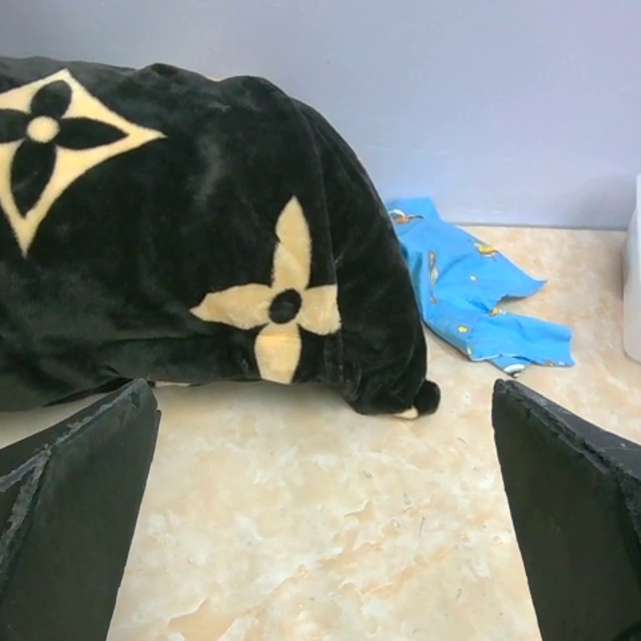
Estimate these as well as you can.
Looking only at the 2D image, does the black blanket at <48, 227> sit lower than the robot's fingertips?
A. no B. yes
A.
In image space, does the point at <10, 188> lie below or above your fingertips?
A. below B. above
B.
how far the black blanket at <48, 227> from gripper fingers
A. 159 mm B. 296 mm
B.
